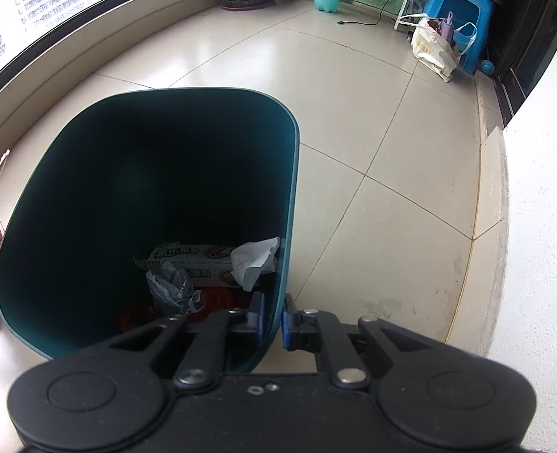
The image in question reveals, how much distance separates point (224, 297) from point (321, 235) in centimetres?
20.1

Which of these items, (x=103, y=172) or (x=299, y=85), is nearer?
(x=103, y=172)

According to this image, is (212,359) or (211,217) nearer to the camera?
(212,359)

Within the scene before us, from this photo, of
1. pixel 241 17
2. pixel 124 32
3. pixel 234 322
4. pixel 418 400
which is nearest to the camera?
pixel 418 400

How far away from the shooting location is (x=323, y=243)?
0.458 metres

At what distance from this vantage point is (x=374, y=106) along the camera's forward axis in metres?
0.648

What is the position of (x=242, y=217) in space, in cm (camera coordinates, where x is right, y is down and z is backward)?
(-4.1, -1.0, -31.2)

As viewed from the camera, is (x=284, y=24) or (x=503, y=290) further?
(x=284, y=24)

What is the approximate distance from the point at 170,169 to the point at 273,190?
111mm

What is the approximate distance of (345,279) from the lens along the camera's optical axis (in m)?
0.429

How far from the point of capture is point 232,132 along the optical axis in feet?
0.679

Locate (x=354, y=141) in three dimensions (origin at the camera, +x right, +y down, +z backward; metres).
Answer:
(0.171, -0.193, -0.578)

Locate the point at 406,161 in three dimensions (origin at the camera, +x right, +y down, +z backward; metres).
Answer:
(0.291, -0.150, -0.560)

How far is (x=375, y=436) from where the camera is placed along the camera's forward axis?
0.036m

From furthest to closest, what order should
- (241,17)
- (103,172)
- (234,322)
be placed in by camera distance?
(241,17), (103,172), (234,322)

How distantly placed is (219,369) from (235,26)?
120.9 centimetres

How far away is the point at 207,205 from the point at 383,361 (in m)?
0.274

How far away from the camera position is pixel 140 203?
11.25 inches

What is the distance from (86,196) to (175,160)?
97 millimetres

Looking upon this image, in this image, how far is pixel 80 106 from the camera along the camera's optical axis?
0.645 meters

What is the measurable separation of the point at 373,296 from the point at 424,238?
16.4 centimetres

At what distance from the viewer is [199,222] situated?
349 mm

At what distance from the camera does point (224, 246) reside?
378 millimetres
